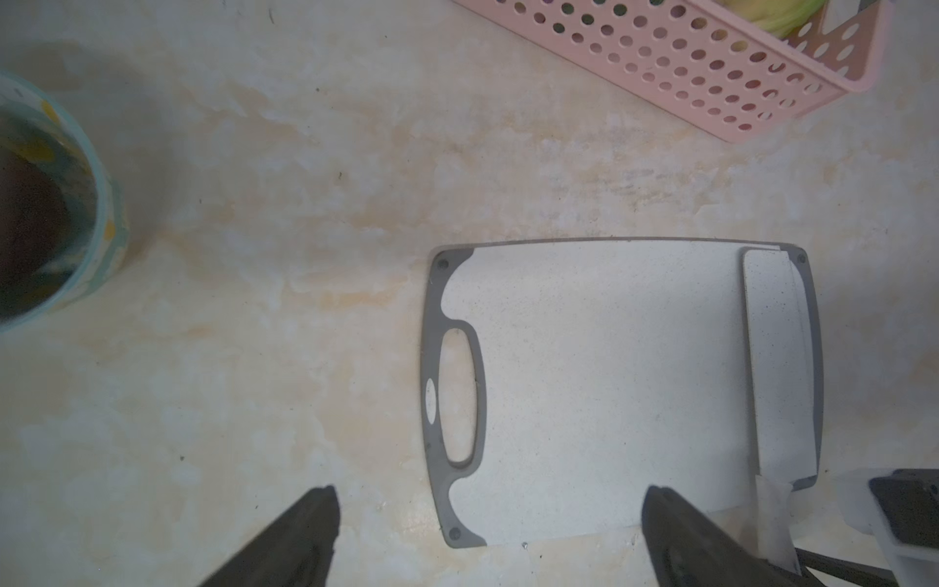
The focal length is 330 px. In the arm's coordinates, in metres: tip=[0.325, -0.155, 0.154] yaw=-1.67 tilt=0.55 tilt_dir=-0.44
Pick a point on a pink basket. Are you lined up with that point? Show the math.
Pink basket: at (731, 78)
Where the gripper would land: (436, 389)
Error right in the picture ≈ 0.189 m
Error up in the picture ≈ 0.194 m
Picture right, in the arm's axes = (cos(yaw), sin(yaw)) = (cos(-1.67), sin(-1.67)) = (-0.099, -0.995)
Picture up, in the arm's axes = (-sin(yaw), cos(yaw)) = (0.995, -0.099)
Move = error right × picture right + error up × picture up = 0.189 × (-0.099, -0.995) + 0.194 × (0.995, -0.099) = (0.174, -0.207) m
Target = tip + move = (0.325, -0.155) + (0.174, -0.207) = (0.499, -0.362) m
Length of the move = √(0.174² + (-0.207)²) = 0.270 m
Lined up (within 0.02 m)? 0.270 ≥ 0.02, so no
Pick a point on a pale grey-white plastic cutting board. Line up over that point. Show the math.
Pale grey-white plastic cutting board: at (604, 328)
Where the gripper would land: (436, 389)
Error right in the picture ≈ 0.128 m
Error up in the picture ≈ 0.038 m
Picture right, in the arm's axes = (cos(yaw), sin(yaw)) = (cos(-1.67), sin(-1.67)) = (-0.099, -0.995)
Picture up, in the arm's axes = (-sin(yaw), cos(yaw)) = (0.995, -0.099)
Move = error right × picture right + error up × picture up = 0.128 × (-0.099, -0.995) + 0.038 × (0.995, -0.099) = (0.025, -0.131) m
Target = tip + move = (0.325, -0.155) + (0.025, -0.131) = (0.350, -0.286) m
Length of the move = √(0.025² + (-0.131)²) = 0.133 m
Already lined up (within 0.02 m)? 0.133 ≥ 0.02, so no
